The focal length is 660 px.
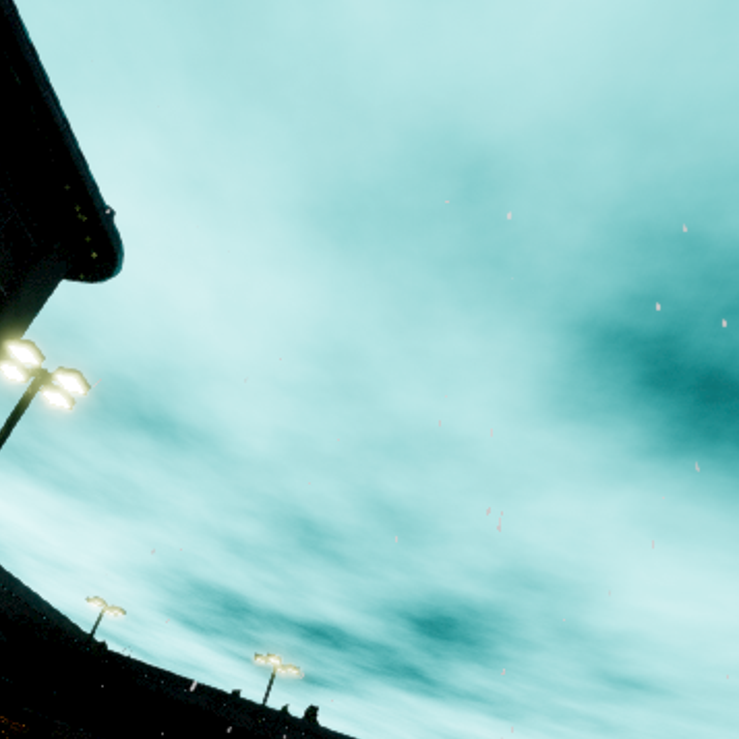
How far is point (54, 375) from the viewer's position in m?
14.8

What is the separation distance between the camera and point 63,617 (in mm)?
49111

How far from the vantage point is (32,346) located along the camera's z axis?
14.2 metres

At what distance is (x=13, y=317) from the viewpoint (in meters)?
14.9

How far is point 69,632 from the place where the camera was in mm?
50241

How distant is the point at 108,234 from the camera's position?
16.5m
